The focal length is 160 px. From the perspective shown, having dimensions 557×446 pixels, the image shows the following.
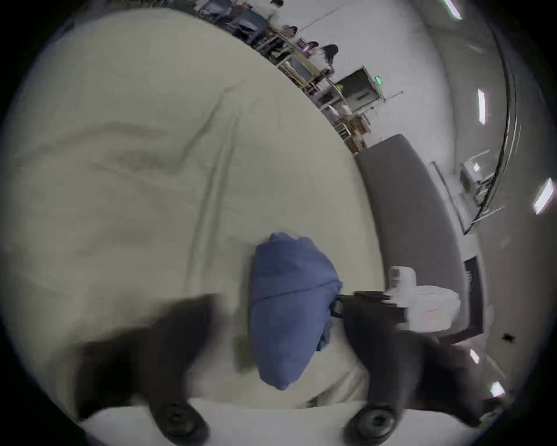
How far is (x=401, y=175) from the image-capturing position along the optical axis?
92.5cm

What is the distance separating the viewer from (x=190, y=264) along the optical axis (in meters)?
0.145

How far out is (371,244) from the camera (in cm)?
73.0

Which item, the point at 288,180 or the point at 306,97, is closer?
the point at 288,180

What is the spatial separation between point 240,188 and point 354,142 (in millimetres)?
5669

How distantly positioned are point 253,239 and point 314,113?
940 millimetres

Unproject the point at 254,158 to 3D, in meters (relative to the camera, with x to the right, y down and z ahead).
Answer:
(-0.043, -0.115, 0.275)

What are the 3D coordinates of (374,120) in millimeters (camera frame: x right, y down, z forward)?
(3858, -4164, 5045)

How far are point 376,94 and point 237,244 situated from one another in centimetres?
736.6

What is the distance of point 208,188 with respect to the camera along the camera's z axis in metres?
0.189

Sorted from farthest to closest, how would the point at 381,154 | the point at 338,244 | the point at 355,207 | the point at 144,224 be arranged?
the point at 381,154, the point at 355,207, the point at 338,244, the point at 144,224

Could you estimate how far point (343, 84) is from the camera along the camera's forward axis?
4.368 meters

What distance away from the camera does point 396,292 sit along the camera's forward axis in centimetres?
20.1

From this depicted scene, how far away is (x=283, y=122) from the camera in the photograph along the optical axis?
0.423m

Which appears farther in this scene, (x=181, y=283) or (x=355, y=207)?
(x=355, y=207)

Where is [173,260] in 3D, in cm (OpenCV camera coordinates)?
(-9.9, 3.5, 13.4)

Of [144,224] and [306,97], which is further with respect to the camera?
[306,97]

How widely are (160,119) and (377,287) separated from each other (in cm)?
89.8

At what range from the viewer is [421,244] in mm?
701

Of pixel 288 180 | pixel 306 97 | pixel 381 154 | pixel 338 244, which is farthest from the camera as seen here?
pixel 381 154

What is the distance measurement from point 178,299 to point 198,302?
21 mm

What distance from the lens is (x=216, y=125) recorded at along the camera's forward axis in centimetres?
23.1

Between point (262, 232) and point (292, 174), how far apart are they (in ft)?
0.586
